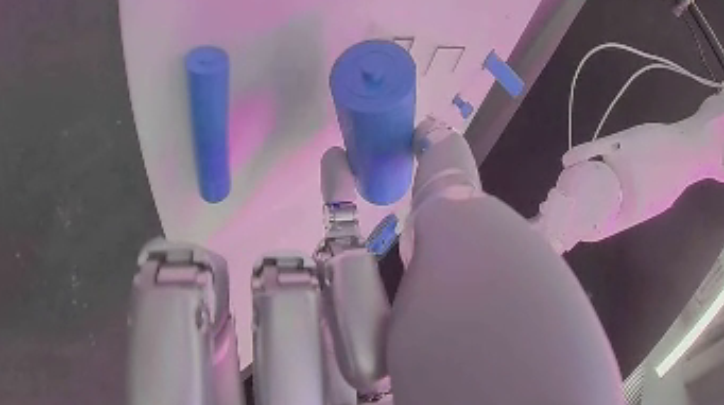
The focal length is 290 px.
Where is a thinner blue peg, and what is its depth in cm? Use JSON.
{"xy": [209, 119], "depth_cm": 7.9}
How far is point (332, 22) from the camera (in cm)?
11.2
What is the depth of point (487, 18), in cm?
22.0
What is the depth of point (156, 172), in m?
0.09
